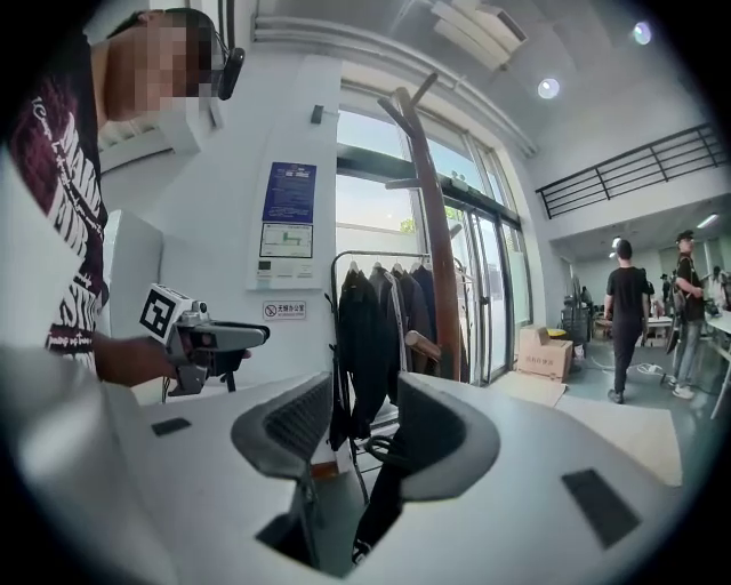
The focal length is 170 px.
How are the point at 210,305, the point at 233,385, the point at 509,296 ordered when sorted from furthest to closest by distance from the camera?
the point at 509,296, the point at 210,305, the point at 233,385

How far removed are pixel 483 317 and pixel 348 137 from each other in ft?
8.49

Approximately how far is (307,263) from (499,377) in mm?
2827

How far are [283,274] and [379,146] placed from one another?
73.16 inches

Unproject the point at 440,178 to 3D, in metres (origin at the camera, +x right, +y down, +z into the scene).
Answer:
(0.899, -1.348, 1.770)

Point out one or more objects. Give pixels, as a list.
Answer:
- bag (383, 490)

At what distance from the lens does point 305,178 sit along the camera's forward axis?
0.97m

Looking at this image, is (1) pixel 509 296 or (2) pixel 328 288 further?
(1) pixel 509 296

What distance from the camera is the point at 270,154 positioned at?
89.9 cm

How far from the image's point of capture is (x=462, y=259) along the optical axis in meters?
1.88

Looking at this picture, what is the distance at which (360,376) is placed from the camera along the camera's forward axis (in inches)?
30.71

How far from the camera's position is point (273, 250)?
2.885 feet

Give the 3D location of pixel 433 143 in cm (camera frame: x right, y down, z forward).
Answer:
(105.6, -229.6, 209.9)

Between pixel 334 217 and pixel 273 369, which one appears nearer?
pixel 273 369

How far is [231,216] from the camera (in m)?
0.82

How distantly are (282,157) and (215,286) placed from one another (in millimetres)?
931

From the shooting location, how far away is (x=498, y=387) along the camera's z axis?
1704mm

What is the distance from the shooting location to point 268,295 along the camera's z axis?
874 millimetres
